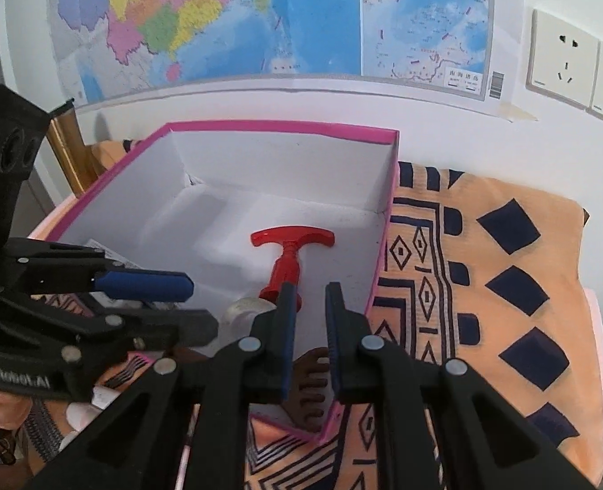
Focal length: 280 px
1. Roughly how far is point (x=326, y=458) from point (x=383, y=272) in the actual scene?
about 175 millimeters
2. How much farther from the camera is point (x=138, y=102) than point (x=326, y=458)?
about 231 millimeters
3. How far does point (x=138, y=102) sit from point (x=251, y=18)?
about 280 millimeters
